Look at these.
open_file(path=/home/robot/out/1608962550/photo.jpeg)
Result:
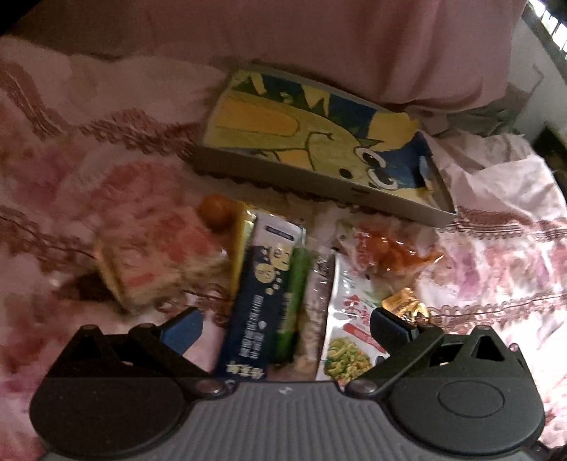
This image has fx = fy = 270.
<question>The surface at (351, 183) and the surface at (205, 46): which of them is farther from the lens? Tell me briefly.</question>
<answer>Farther: the surface at (205, 46)</answer>
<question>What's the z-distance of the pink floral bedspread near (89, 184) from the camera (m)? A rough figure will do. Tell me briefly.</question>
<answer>Around 0.23 metres.</answer>
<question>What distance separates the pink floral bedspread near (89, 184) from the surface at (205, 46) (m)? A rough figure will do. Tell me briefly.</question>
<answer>0.39 metres</answer>
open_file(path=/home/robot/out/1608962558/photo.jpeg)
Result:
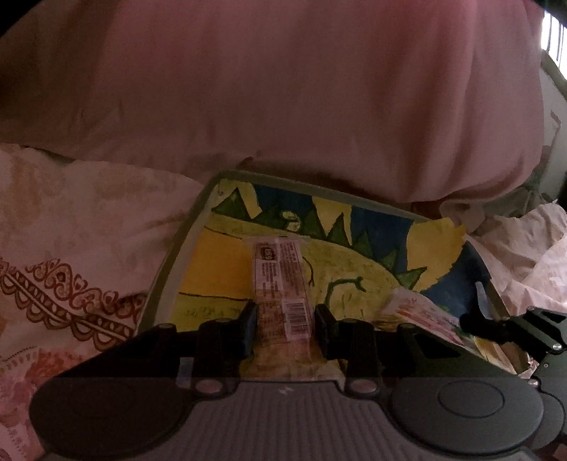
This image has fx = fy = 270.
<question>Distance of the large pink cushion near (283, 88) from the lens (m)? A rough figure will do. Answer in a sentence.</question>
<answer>I'd estimate 0.37 metres.</answer>
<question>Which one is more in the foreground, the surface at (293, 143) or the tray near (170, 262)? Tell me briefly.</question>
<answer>Looks like the tray near (170, 262).</answer>
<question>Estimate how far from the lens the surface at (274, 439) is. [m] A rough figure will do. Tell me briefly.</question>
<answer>Around 0.04 metres.</answer>
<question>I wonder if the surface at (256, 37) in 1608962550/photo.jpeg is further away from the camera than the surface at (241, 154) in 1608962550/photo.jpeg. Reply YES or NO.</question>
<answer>YES.</answer>
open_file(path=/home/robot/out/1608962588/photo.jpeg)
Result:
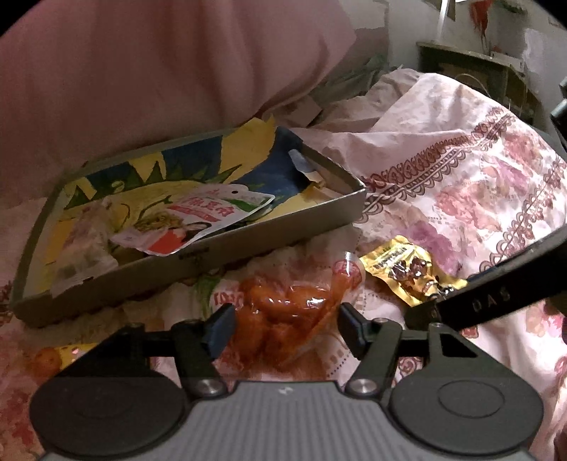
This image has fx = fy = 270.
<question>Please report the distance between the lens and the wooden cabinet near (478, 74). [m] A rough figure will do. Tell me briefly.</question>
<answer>Somewhere near 0.59 metres.</answer>
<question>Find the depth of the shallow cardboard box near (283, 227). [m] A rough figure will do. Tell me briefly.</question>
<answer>Looks like 0.22 metres.</answer>
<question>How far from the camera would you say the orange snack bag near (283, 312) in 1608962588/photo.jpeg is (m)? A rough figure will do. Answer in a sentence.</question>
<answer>It's roughly 0.16 metres from the lens.</answer>
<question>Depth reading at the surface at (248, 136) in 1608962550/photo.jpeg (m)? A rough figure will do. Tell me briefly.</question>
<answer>About 0.32 metres.</answer>
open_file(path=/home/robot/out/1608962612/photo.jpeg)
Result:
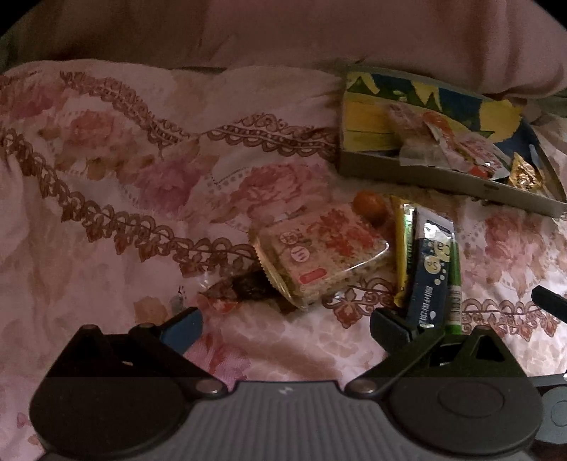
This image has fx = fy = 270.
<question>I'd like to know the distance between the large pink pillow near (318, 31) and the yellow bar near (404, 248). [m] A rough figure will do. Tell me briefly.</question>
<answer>Best guess: 0.51 metres.</answer>
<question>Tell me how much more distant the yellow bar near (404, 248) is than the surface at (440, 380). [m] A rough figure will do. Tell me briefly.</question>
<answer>Looks like 0.16 metres.</answer>
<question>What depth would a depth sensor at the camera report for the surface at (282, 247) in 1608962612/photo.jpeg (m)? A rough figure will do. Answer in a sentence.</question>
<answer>The surface at (282, 247) in 1608962612/photo.jpeg sits about 0.21 metres away.</answer>
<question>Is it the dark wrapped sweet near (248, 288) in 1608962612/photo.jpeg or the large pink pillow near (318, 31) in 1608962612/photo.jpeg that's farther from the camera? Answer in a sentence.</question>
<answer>The large pink pillow, it's more distant.</answer>
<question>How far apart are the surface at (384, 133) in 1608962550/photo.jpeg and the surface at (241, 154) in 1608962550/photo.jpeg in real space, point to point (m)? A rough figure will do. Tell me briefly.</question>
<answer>approx 0.31 metres</answer>
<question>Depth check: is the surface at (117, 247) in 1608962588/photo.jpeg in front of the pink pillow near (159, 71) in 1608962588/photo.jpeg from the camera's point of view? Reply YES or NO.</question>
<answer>YES.</answer>
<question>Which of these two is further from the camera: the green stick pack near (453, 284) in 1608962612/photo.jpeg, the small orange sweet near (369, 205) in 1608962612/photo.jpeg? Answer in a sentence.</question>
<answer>The small orange sweet, it's more distant.</answer>
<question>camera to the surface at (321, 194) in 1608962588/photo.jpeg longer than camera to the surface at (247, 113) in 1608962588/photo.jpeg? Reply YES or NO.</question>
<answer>NO.</answer>
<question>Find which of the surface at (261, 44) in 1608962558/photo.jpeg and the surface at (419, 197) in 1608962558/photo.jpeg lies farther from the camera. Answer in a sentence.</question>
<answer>The surface at (419, 197) in 1608962558/photo.jpeg sits farther back.</answer>
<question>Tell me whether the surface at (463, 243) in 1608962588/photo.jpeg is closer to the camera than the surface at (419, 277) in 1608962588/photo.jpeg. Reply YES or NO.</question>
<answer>NO.</answer>
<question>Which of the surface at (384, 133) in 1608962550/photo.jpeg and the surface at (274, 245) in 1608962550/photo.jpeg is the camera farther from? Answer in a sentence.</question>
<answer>My answer is the surface at (384, 133) in 1608962550/photo.jpeg.</answer>
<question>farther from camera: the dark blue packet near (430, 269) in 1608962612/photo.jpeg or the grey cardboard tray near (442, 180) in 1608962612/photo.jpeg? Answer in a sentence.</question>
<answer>The grey cardboard tray, it's more distant.</answer>
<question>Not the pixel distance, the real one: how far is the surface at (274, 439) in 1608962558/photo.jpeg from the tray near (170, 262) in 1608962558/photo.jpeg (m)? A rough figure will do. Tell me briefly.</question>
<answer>Estimated: 0.18 metres.</answer>
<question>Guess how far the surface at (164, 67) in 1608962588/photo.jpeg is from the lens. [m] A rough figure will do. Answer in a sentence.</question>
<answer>It's 0.36 metres away.</answer>
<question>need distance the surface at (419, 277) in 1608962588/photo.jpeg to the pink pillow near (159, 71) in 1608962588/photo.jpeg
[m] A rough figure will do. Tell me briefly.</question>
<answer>About 0.52 metres.</answer>
